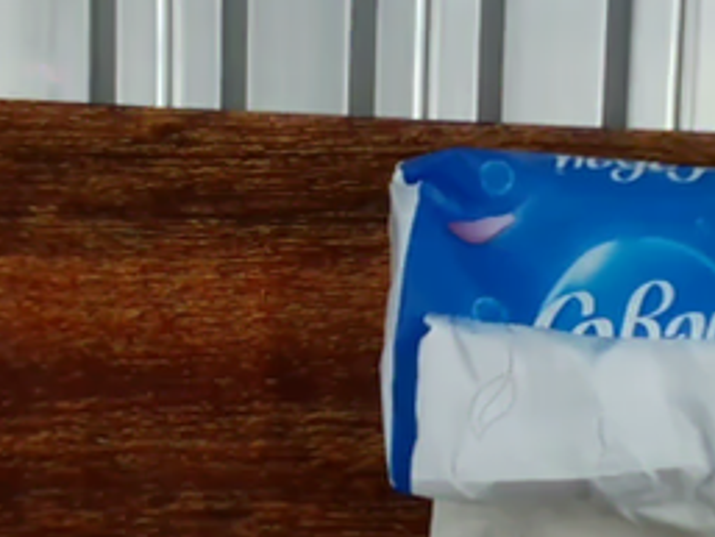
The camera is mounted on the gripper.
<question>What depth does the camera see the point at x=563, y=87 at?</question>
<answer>That's 39.7 cm.</answer>
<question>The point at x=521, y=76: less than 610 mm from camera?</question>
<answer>yes</answer>
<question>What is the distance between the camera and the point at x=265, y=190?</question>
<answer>I'd estimate 39.9 cm.</answer>
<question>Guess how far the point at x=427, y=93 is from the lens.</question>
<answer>Close to 39.8 cm.</answer>
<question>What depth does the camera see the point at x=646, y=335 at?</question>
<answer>The point at x=646, y=335 sits about 34.6 cm away.</answer>
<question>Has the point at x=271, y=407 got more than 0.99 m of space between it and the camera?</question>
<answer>no</answer>
